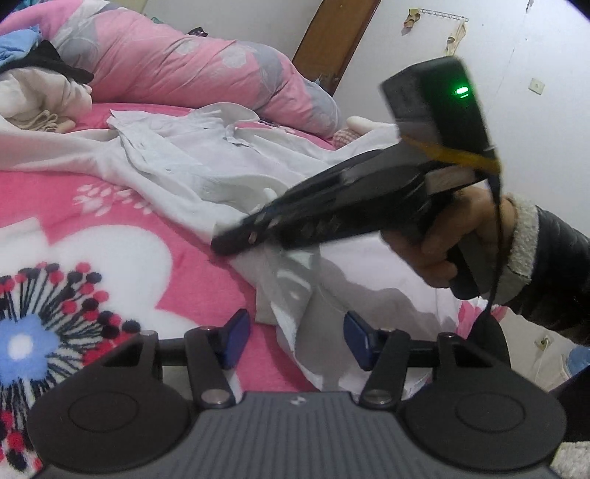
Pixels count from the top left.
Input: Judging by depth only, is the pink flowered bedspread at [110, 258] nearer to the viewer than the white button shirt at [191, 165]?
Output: Yes.
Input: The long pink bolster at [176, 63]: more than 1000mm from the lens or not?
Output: No.
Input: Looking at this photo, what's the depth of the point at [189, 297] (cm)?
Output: About 16.2cm.
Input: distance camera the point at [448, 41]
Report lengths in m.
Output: The point at [448, 41] sits about 1.184m away.
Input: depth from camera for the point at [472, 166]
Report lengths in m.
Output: About 0.117m.
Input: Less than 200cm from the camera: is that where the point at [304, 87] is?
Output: Yes.
